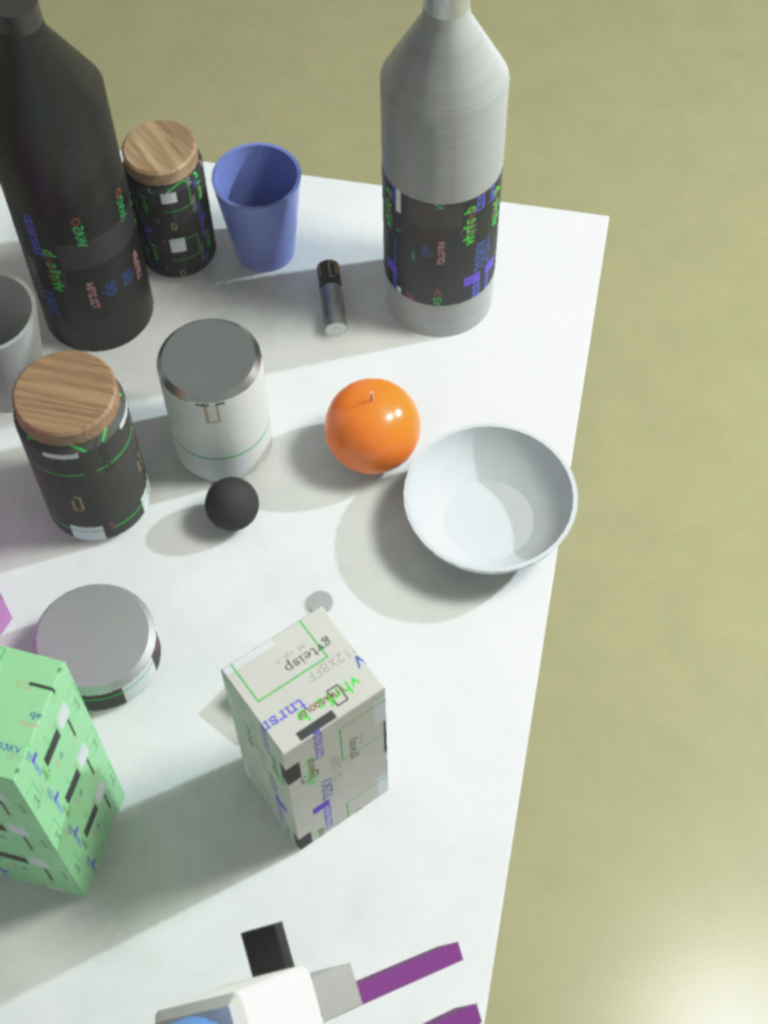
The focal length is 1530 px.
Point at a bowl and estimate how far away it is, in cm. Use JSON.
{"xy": [490, 498], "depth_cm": 113.7}
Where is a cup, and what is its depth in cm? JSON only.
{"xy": [257, 186], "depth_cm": 124.1}
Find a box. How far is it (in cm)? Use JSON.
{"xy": [310, 726], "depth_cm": 87.0}
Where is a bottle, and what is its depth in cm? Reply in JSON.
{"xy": [68, 187], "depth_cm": 105.8}
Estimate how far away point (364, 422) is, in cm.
110.3
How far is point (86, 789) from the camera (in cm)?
93.9
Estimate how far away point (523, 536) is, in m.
1.120
